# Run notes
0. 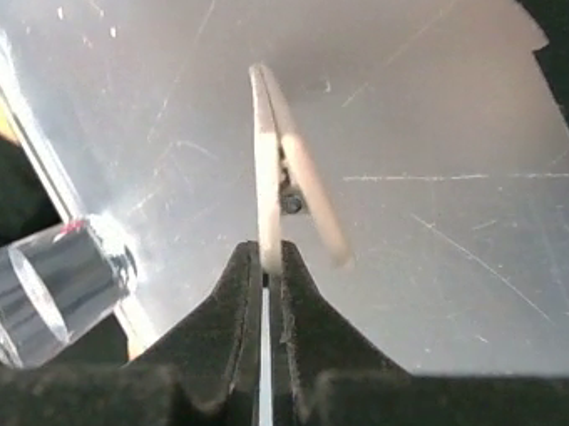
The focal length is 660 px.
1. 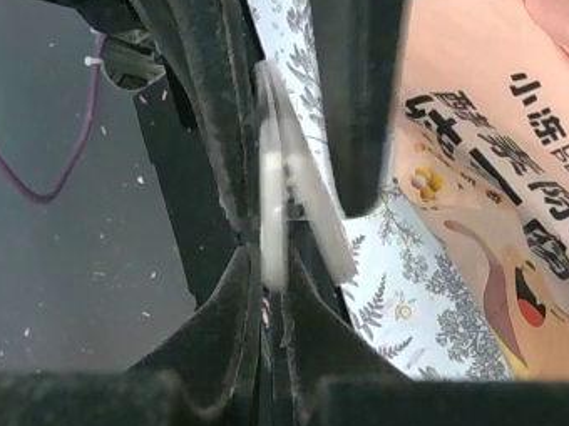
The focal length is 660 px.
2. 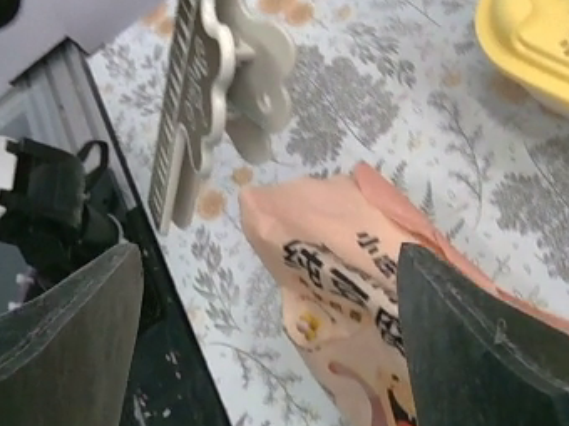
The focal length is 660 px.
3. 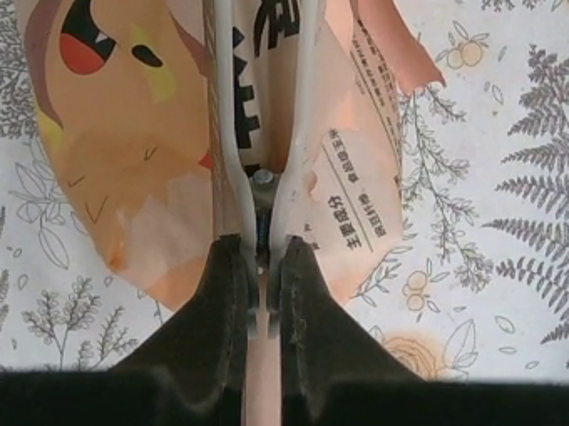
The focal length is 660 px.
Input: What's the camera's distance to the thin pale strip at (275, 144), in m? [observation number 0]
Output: Roughly 0.134 metres.
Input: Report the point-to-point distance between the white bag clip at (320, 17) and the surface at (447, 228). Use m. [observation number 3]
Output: About 0.193 metres.
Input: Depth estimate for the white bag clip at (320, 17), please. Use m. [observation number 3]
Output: 0.127 metres.
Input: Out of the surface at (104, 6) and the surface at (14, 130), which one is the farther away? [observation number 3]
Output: The surface at (14, 130) is further.
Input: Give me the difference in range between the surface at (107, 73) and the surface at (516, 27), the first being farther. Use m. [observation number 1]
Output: Around 0.293 metres, I think.
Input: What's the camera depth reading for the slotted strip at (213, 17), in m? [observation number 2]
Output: 0.162 metres.
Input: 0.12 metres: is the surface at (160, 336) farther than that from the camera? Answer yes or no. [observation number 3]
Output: no
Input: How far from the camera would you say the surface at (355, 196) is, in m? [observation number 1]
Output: The depth is 0.114 metres.
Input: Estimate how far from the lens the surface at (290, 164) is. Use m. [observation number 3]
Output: I'd estimate 0.136 metres.
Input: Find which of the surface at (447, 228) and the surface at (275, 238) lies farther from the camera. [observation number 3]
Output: The surface at (447, 228), it's more distant.
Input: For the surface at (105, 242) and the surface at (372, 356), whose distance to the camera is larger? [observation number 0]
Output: Looks like the surface at (105, 242).
